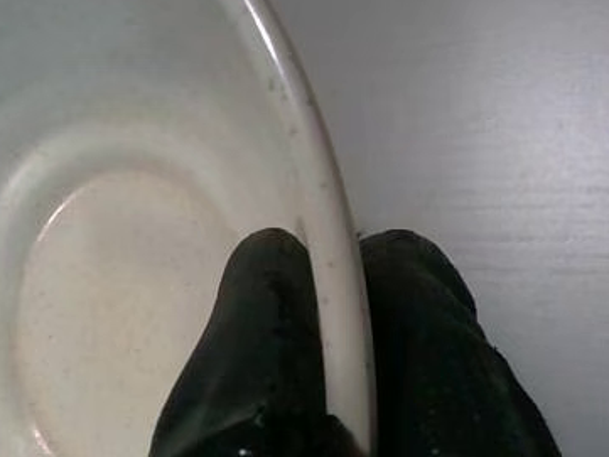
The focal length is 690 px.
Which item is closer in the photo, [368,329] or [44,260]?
[368,329]

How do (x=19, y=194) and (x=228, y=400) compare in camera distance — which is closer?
(x=228, y=400)

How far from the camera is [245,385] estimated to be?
62 millimetres

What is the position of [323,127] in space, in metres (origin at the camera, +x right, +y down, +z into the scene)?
(0.002, -0.010, 0.068)

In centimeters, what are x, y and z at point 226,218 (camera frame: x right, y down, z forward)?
(-1.3, -0.2, 11.5)

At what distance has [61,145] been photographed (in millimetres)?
136

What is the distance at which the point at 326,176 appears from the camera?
0.067m

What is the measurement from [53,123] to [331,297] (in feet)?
0.301

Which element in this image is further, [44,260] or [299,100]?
[44,260]

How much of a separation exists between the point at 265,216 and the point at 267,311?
0.038 meters

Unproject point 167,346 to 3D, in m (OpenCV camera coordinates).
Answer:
(-0.025, 0.021, 0.123)

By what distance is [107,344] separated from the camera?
130 mm

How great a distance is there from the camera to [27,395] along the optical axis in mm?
140

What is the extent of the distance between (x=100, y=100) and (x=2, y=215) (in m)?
0.038

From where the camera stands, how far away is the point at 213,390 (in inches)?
2.47

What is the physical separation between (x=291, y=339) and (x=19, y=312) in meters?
0.098

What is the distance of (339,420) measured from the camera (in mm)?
65

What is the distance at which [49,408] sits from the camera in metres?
0.138

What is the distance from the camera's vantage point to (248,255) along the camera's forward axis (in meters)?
0.076

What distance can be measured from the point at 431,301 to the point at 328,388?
1.4 cm
